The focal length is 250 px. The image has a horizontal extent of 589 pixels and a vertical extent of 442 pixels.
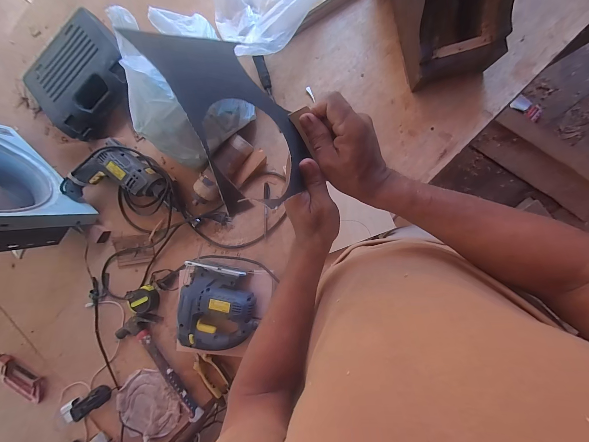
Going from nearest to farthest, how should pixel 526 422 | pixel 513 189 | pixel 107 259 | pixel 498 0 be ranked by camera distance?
pixel 526 422 < pixel 498 0 < pixel 107 259 < pixel 513 189

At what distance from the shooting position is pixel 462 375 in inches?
6.50

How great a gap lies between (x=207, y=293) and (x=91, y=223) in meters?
0.426

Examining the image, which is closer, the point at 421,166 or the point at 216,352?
the point at 421,166

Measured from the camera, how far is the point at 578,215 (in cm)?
111.2

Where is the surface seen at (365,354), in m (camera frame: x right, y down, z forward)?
(0.061, 0.114, 0.211)

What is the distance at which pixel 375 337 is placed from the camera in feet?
0.725

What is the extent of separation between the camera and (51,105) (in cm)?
63.4

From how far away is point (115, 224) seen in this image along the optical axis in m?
0.705

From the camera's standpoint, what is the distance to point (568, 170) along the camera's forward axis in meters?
1.090

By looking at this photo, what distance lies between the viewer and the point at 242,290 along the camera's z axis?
578 mm

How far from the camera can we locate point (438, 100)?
1.904 feet

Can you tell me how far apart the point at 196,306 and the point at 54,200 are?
1.572 ft

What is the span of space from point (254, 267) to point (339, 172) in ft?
1.438

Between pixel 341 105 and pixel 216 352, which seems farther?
pixel 216 352

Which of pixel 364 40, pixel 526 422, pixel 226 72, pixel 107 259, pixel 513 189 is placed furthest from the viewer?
pixel 513 189

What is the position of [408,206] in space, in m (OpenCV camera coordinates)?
(0.130, -0.017, 0.283)

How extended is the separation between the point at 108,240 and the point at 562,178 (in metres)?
1.779

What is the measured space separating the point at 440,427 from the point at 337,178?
0.739 feet

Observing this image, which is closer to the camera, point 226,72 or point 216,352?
point 226,72

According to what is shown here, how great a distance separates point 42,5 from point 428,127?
1112mm

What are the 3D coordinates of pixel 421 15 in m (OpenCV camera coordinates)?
(0.234, -0.377, 0.454)

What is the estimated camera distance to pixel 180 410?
0.680 metres
